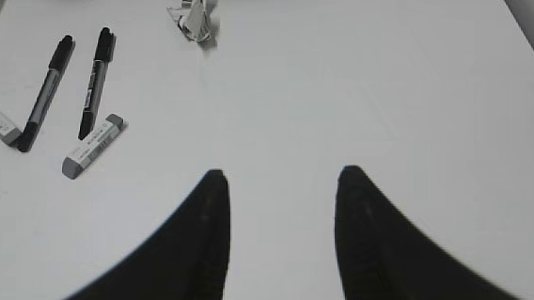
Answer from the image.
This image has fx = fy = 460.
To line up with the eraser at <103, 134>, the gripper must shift left.
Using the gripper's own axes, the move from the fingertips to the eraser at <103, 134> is 15 cm to the left, 11 cm down and 25 cm forward.
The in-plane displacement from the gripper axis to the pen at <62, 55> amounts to 21 cm to the left and 7 cm down.
